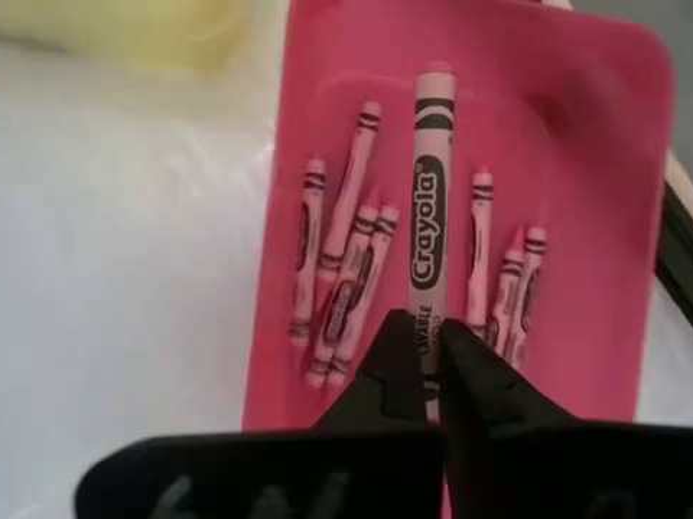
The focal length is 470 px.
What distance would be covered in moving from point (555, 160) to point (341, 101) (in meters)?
0.106

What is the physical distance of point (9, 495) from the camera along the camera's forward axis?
0.750 feet

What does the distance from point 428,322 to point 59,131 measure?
0.221 meters

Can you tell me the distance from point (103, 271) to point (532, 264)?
0.675 feet

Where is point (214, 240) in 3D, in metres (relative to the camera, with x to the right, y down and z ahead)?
(-0.065, -0.010, 0.238)

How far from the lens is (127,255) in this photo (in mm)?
235

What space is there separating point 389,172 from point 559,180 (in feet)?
0.275

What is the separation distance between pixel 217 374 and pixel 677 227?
24.5cm

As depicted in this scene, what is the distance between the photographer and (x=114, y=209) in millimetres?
235

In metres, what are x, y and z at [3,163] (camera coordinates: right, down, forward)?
(-0.162, -0.046, 0.233)

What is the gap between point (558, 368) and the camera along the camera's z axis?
0.216m

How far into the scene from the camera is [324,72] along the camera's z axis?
20.8cm

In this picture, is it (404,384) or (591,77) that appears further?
(591,77)

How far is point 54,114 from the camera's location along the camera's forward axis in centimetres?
23.5

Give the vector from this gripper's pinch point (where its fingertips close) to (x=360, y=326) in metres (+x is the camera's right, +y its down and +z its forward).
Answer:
(-0.013, 0.010, 0.096)

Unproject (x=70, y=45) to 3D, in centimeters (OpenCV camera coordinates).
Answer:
(-13.0, -10.1, 22.9)

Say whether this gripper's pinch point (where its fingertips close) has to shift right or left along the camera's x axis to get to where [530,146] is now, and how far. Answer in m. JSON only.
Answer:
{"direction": "right", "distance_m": 0.071}

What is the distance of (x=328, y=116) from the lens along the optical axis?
209mm

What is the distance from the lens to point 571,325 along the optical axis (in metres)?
0.214

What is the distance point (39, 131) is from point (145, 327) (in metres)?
0.107

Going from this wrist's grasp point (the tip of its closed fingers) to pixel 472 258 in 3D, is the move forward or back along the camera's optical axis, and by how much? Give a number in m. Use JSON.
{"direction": "forward", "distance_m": 0.106}

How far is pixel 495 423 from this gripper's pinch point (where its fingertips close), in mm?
47

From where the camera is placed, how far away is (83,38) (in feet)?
0.740

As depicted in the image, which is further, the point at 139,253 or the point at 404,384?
the point at 139,253

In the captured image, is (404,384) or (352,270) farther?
(352,270)
